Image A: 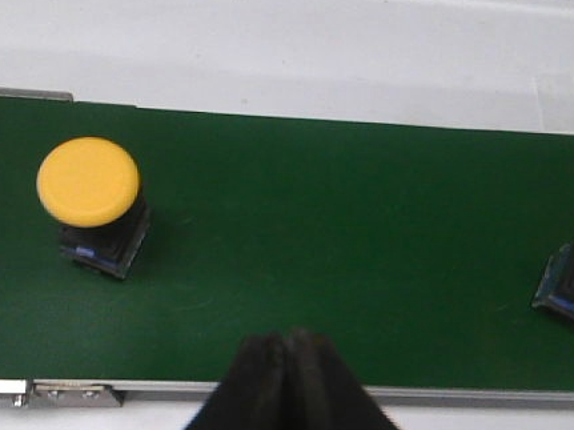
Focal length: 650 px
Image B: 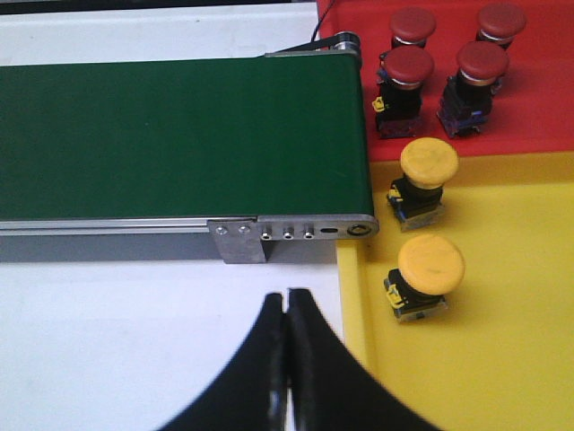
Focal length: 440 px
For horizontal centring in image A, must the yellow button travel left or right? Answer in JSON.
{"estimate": "right"}
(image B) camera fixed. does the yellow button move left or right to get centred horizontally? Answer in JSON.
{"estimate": "left"}
